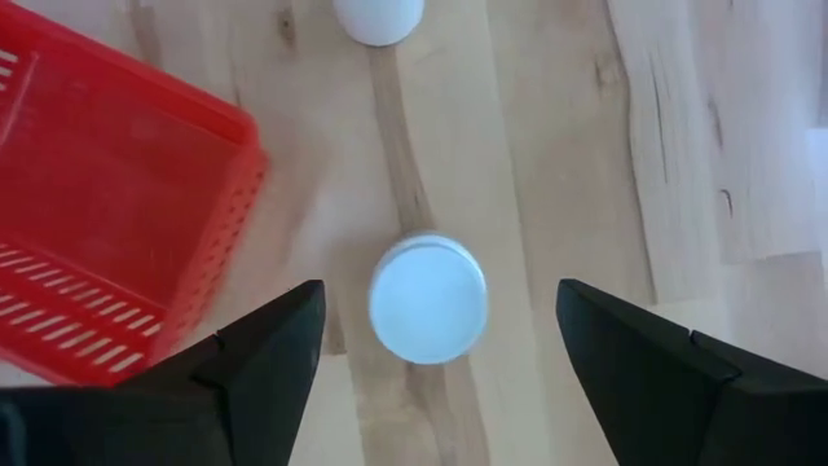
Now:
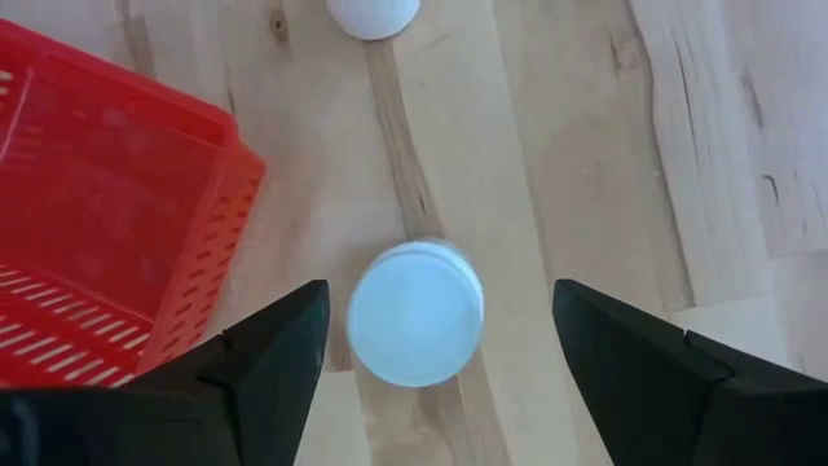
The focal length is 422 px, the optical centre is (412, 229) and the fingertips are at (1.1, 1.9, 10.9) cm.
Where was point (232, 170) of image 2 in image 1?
[247, 166]
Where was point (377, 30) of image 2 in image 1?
[381, 37]
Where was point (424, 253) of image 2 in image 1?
[439, 245]
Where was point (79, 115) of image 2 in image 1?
[85, 101]
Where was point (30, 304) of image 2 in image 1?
[33, 284]
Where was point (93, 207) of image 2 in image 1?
[98, 191]
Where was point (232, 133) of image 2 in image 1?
[252, 133]
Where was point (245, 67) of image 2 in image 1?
[251, 65]
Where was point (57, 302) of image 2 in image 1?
[61, 282]
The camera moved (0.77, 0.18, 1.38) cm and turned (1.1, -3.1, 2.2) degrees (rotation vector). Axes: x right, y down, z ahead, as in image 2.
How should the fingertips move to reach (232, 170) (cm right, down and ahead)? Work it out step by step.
Same point in image 1: (247, 166)
Lens distortion: small
Corrected for the turn = (247, 166) rotated by (-1.1, 3.1, -2.2) degrees = (271, 181)
Parallax in x = 271 - 232 = 39 px
Pixels from centre = 271 - 412 = -141 px
Depth = (focal length * move right - pixels from centre * move ahead) / parallax = (422 * 0.77 - (-141) * 1.38) / 39 = (324.94 - (-194.58)) / 39 = 519.52 / 39 = 13.3 cm
Right of the camera = (x - centre x) * depth / focal length = (232 - 412) * 13.3 / 422 = -5.7 cm
Down from the camera = (y - centre y) * depth / focal length = (170 - 229) * 13.3 / 422 = -1.9 cm
From the fingertips = (right, down, depth) - fingertips = (-5.7, -1.9, 13.3) - (1.1, 1.9, 10.9) = (-6.8, -3.8, 2.4) cm
If I closed now, would that point be between the fingertips? no
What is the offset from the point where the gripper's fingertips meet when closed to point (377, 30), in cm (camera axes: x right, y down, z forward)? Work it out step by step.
Same point in image 1: (381, 37)
Lens distortion: small
Corrected for the turn = (381, 37) rotated by (-1.1, 3.1, -2.2) degrees = (397, 48)
Parallax in x = 397 - 377 = 20 px
Pixels from centre = 397 - 412 = -15 px
Depth = (focal length * move right - pixels from centre * move ahead) / parallax = (422 * 0.77 - (-15) * 1.38) / 20 = (324.94 - (-20.7)) / 20 = 345.64 / 20 = 17.3 cm
Right of the camera = (x - centre x) * depth / focal length = (377 - 412) * 17.3 / 422 = -1.4 cm
Down from the camera = (y - centre y) * depth / focal length = (30 - 229) * 17.3 / 422 = -8.2 cm
From the fingertips = (right, down, depth) - fingertips = (-1.4, -8.2, 17.3) - (1.1, 1.9, 10.9) = (-2.5, -10.1, 6.4) cm
If I closed now, would that point be between the fingertips? no
